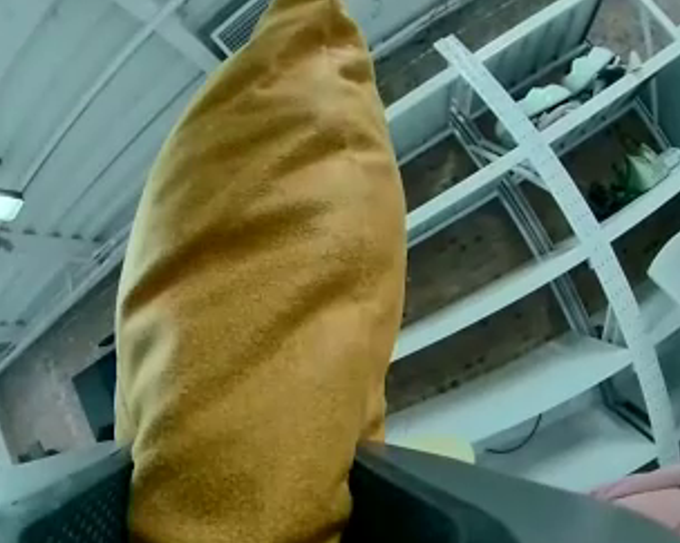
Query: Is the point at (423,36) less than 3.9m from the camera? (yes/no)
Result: Yes.
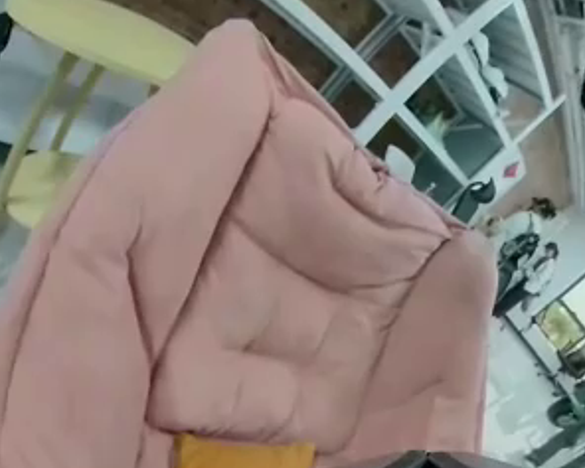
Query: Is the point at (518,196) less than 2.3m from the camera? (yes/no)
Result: No.
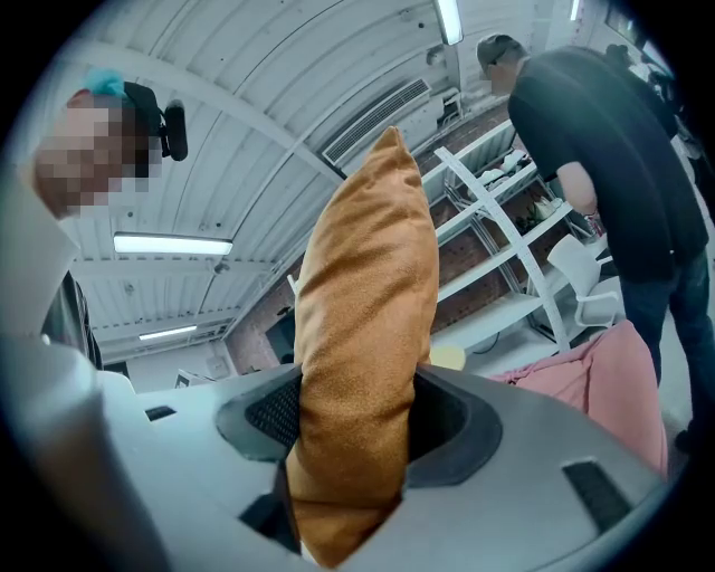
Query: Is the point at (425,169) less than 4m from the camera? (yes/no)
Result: Yes.
